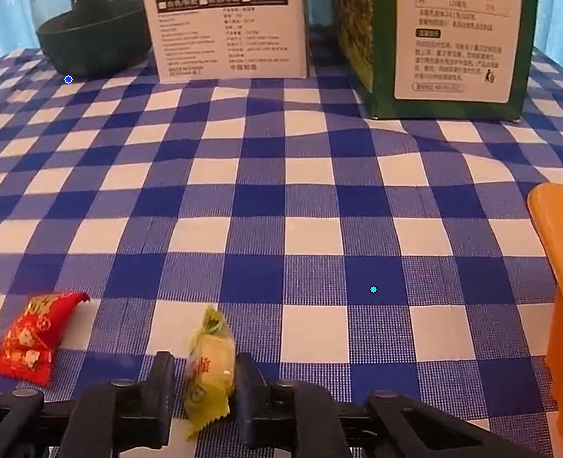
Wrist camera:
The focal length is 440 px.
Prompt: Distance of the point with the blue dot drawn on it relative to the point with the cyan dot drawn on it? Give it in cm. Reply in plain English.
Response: Roughly 38.3 centimeters.

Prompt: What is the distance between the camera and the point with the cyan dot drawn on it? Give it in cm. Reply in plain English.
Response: Estimated at 19.9 centimeters.

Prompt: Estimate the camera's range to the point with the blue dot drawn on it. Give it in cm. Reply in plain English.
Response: Estimated at 41.4 centimeters.

